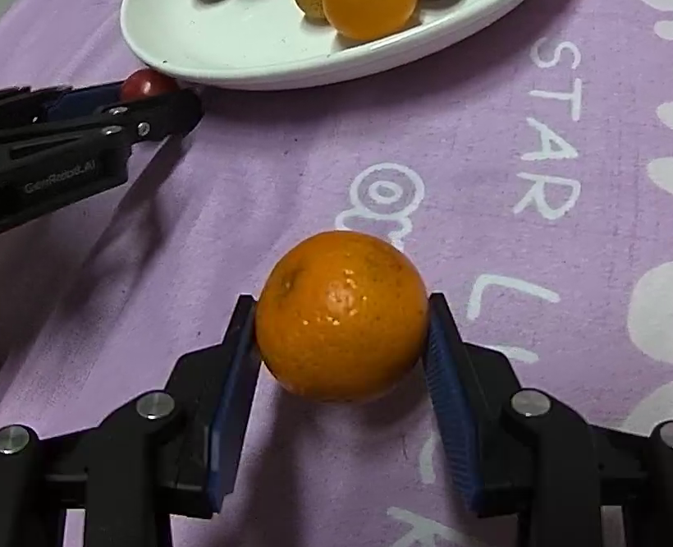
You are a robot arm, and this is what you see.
Which is closest to the camera between the point at (66, 429) and the point at (422, 505)? Answer: The point at (422, 505).
Can you measure the point at (238, 505) to the point at (66, 429) in centimetres? Round it. Answer: 8 centimeters.
I'm trying to tell which is farther from the camera, the point at (629, 497) or the point at (500, 272). Answer: The point at (500, 272).
Where along the depth axis is the point at (291, 355), counting from the camera in centimetres? Round it. Answer: 10 centimeters.
